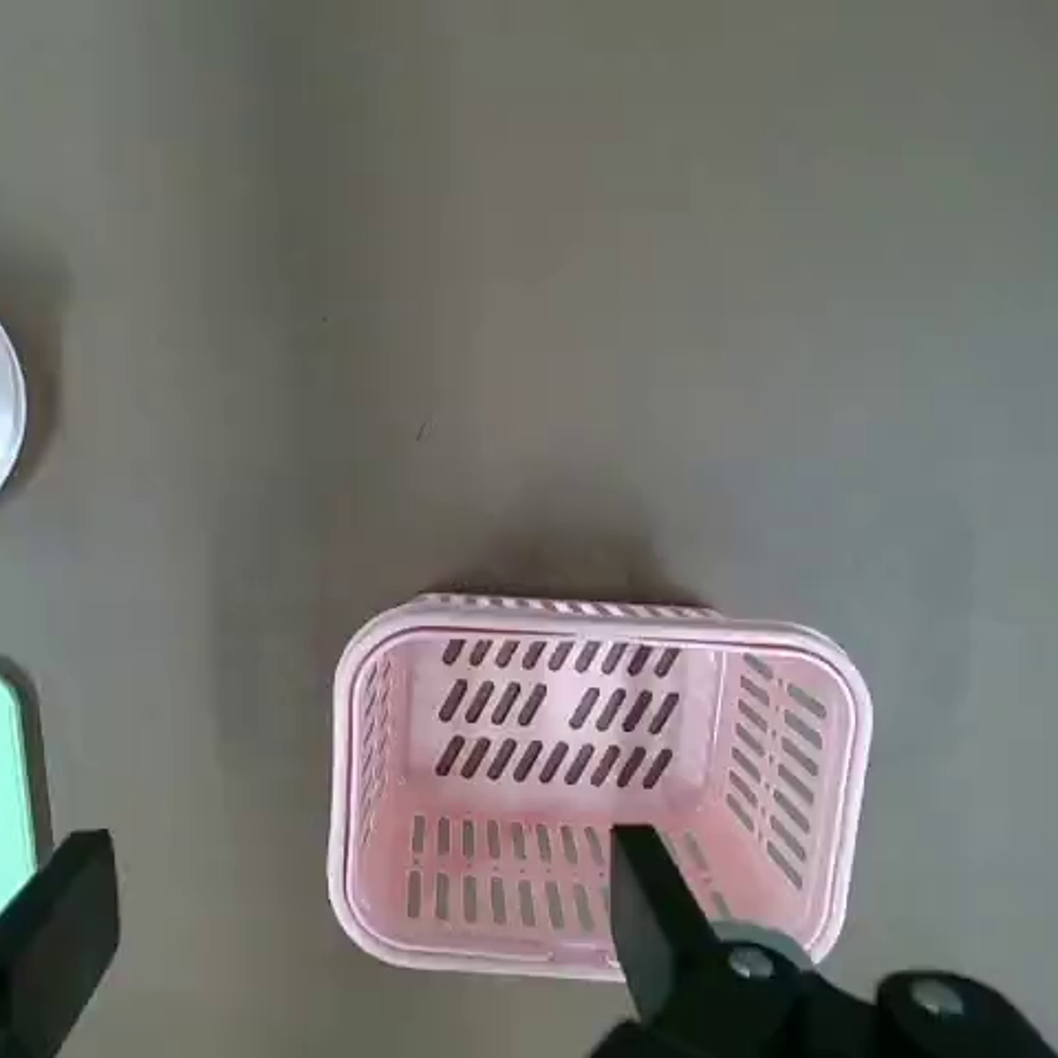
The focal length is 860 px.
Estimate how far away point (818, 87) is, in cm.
52.4
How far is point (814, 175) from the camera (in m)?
0.532
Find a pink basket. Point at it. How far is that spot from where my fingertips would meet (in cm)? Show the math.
Where the fingertips would meet: pixel (370, 832), depth ~ 15.6 cm
Pink basket: pixel (510, 728), depth ~ 59.8 cm
Ahead = object depth - fingertip depth = 59.8 - 15.6 = 44.2 cm
Right of the fingertips ~ 7.4 cm
Down from the fingertips ~ 8.2 cm
Straight-line distance = sqrt(ahead**2 + right**2 + down**2) = sqrt(44.2**2 + 7.4**2 + 8.2**2) = 45.6 cm
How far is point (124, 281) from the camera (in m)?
0.563
